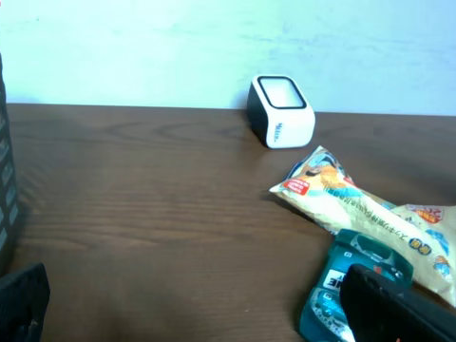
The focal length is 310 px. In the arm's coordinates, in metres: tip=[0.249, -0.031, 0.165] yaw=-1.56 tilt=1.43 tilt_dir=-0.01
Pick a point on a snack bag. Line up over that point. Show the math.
Snack bag: at (422, 231)
Going straight down, the gripper lands: below the image
Gap right in the image: about 0.256 m
Gap up in the image: about 0.169 m
Image right, in the arm's axes = (cos(yaw), sin(yaw)) = (cos(-1.56), sin(-1.56)) = (0.011, -1.000)
Image up, in the arm's axes = (-sin(yaw), cos(yaw)) = (1.000, 0.011)
Move = gap right * image right + gap up * image up = 0.256 * (0.011, -1.000) + 0.169 * (1.000, 0.011) = (0.172, -0.254) m
Goal = tip + move = (0.249, -0.031) + (0.172, -0.254) = (0.421, -0.285) m
Distance to move = sqrt(0.172^2 + (-0.254)^2) = 0.307 m
Lined up already (within 0.02 m)? 0.307 >= 0.02, so no
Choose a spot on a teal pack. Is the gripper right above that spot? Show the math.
Teal pack: at (356, 248)
Going straight down, the gripper lands: below the image
Gap right in the image: about 0.179 m
Gap up in the image: about 0.149 m
Image right, in the arm's axes = (cos(yaw), sin(yaw)) = (cos(-1.56), sin(-1.56)) = (0.011, -1.000)
Image up, in the arm's axes = (-sin(yaw), cos(yaw)) = (1.000, 0.011)
Move = gap right * image right + gap up * image up = 0.179 * (0.011, -1.000) + 0.149 * (1.000, 0.011) = (0.151, -0.177) m
Goal = tip + move = (0.249, -0.031) + (0.151, -0.177) = (0.400, -0.208) m
Distance to move = sqrt(0.151^2 + (-0.177)^2) = 0.233 m
Lined up (within 0.02 m)? 0.233 >= 0.02, so no
